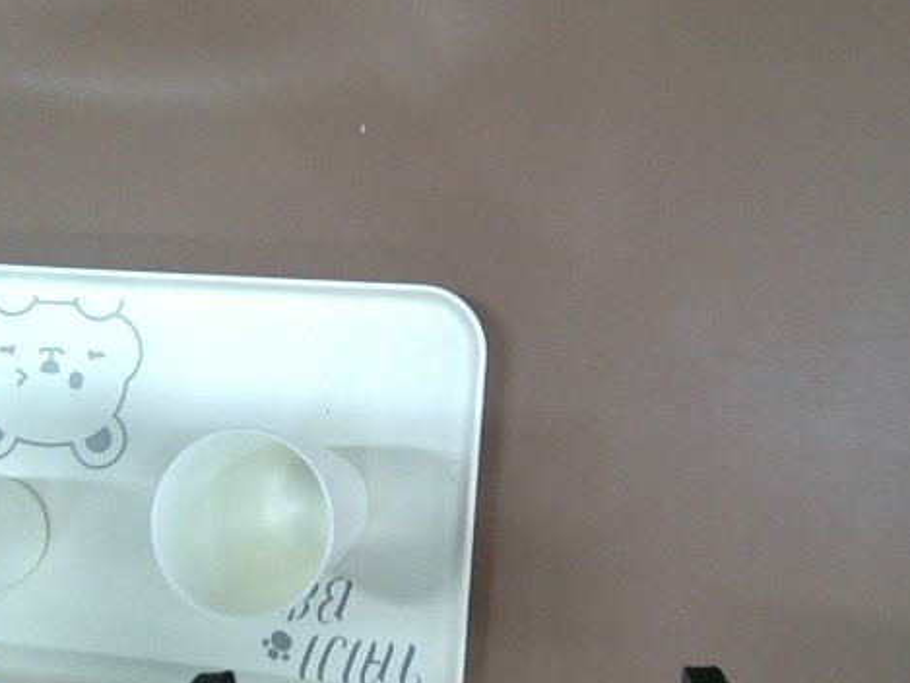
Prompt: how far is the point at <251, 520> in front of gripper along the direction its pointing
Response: 8.5 in.

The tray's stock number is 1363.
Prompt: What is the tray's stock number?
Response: The tray's stock number is 1363.

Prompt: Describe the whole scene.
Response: A white tray with a grey cartoon bear and some lettering lies on a plain brown surface, partly out of view at the left. A pale cup stands on the tray, and part of another pale object shows at the left edge. Two small dark tips poke in at the bottom of the picture.

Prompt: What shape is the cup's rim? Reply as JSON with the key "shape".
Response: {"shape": "round"}

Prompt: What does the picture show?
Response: It shows a pale cup on a white tray decorated with a cartoon bear, set on a brown surface.

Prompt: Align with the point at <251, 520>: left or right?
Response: Left.

